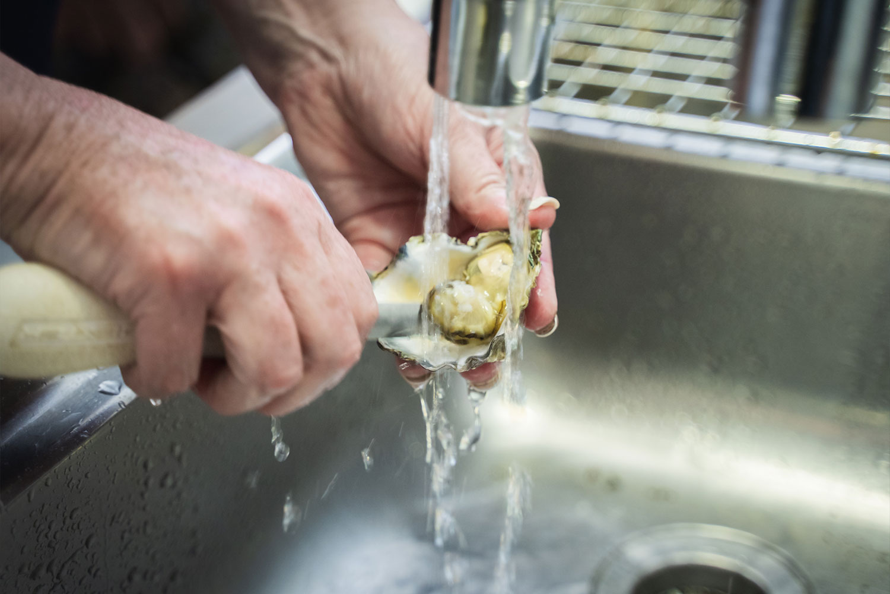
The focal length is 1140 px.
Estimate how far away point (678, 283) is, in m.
0.531
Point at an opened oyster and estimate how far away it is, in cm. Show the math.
Position in the image: (457, 297)
Edges: (387, 349), (539, 230)
Apparent size = √((539 − 387)² + (349 − 230)²) = 193 px
Physical size ≈ 7.5 cm
Depth = focal length × physical size ÷ apparent size = 1140 × 7.5 ÷ 193 = 44.3 cm
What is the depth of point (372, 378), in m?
0.514
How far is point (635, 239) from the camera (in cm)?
53.1
